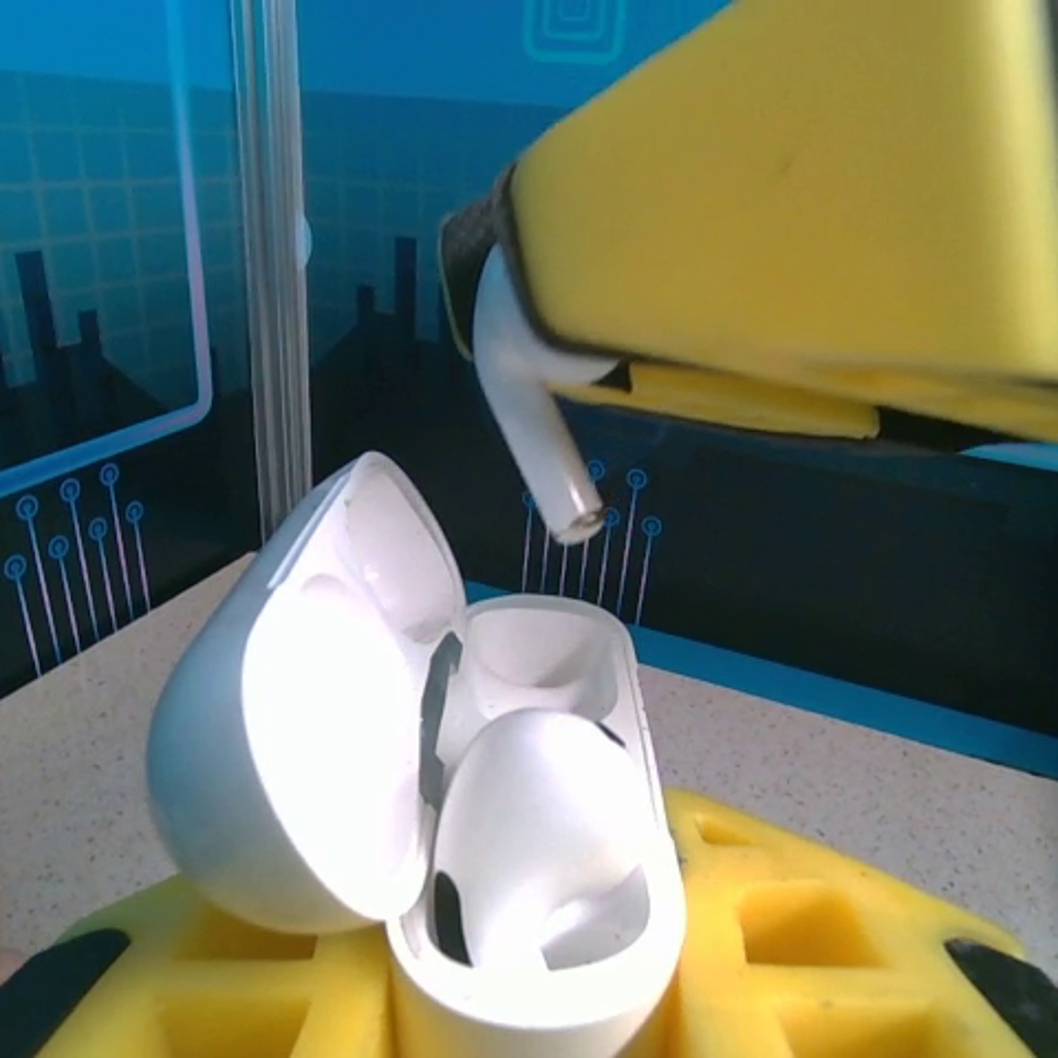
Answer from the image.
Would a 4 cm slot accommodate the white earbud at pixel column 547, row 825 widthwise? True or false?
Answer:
true
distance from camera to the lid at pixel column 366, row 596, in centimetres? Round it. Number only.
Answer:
7
